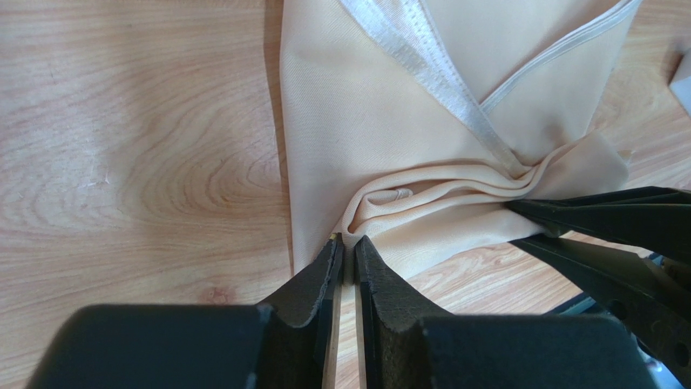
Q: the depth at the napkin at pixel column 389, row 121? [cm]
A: 16.2
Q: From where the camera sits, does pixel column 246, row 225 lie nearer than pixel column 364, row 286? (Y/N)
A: N
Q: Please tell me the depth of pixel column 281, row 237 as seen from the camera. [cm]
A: 15.8
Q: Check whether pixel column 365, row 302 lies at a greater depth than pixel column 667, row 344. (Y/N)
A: N
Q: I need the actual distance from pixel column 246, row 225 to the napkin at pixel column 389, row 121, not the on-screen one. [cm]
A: 7.9
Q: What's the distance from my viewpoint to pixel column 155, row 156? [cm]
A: 12.4
